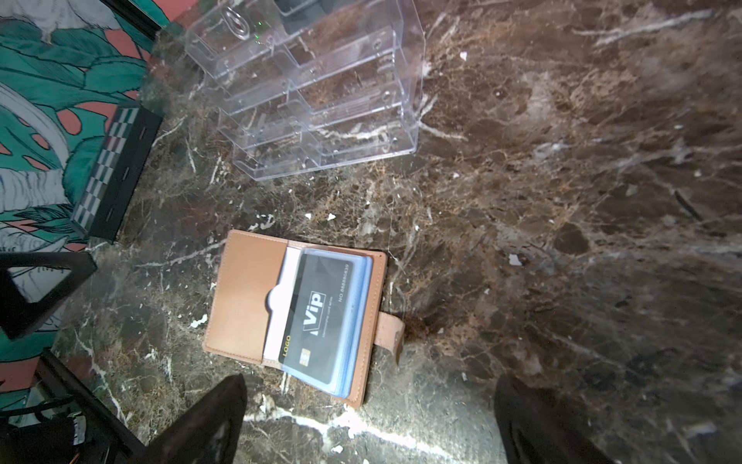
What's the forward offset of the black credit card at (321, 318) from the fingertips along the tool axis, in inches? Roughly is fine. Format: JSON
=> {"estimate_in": 4}
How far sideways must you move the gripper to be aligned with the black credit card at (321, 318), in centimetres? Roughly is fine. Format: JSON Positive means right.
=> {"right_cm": -4}
